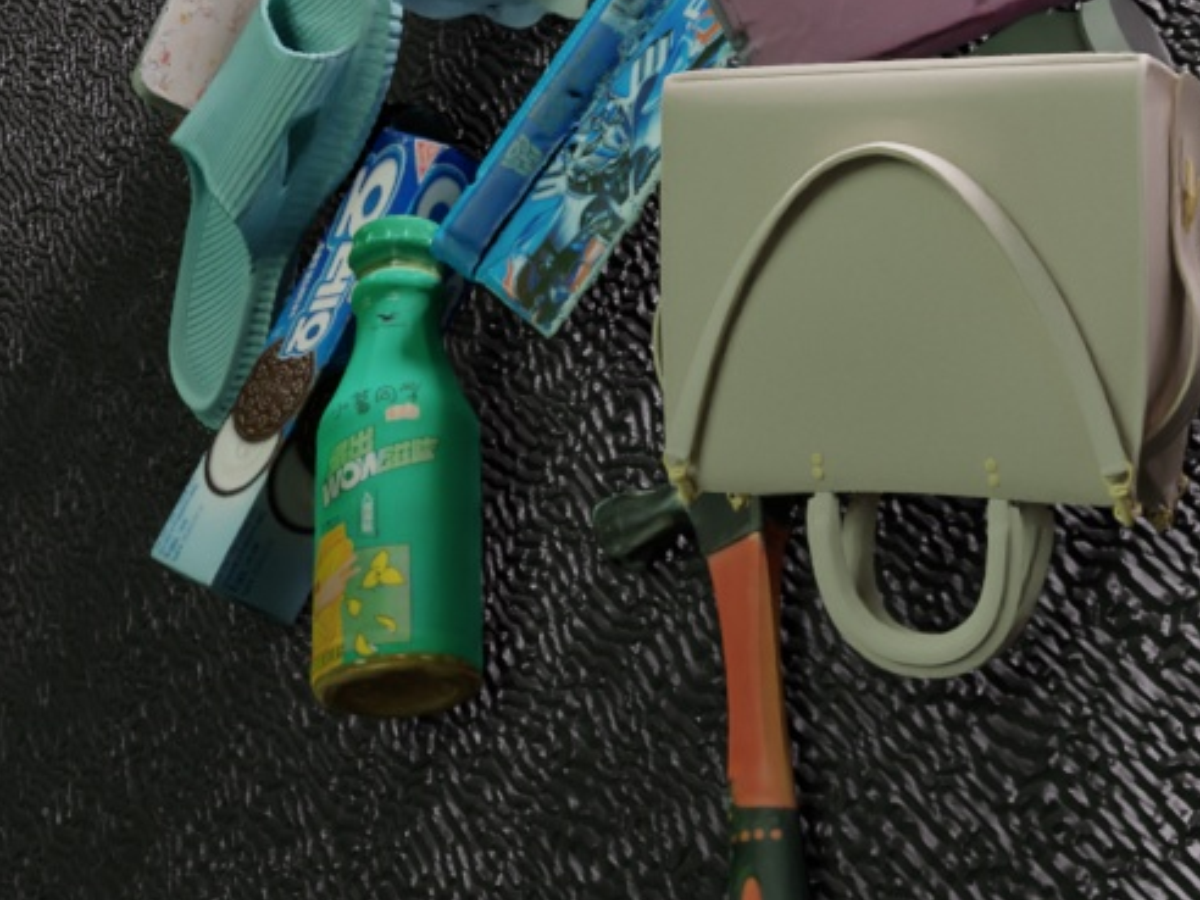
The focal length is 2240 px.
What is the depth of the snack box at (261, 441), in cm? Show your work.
Edges: (399, 132), (220, 595)
True span ≈ 22.9 cm
Apparent span = √((399 − 220)² + (595 − 132)²) = 496 px
Depth = focal length × true span ÷ apparent span = 2240 × 22.9 ÷ 496 = 103.4 cm
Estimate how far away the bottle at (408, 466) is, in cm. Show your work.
Edges: (398, 217), (395, 716)
True span ≈ 20.9 cm
Apparent span = √((398 − 395)² + (716 − 217)²) = 499 px
Depth = focal length × true span ÷ apparent span = 2240 × 20.9 ÷ 499 = 93.8 cm
